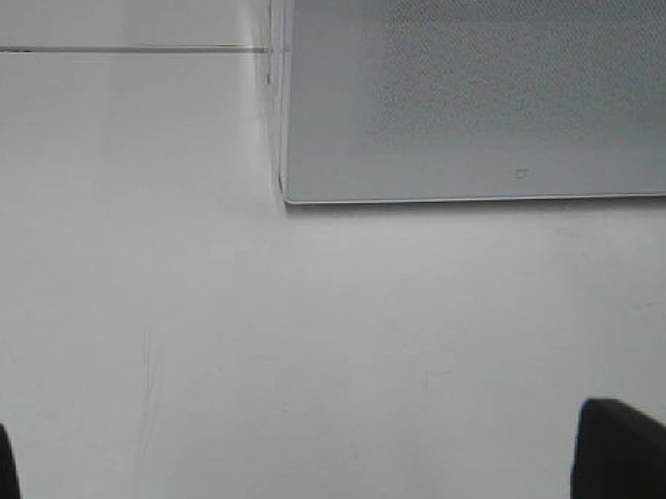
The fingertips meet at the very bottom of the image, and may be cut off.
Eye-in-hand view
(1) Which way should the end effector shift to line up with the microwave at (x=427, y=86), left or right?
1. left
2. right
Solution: 2.
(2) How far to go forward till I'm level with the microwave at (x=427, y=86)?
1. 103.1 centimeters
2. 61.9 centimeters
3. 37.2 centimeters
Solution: 3.
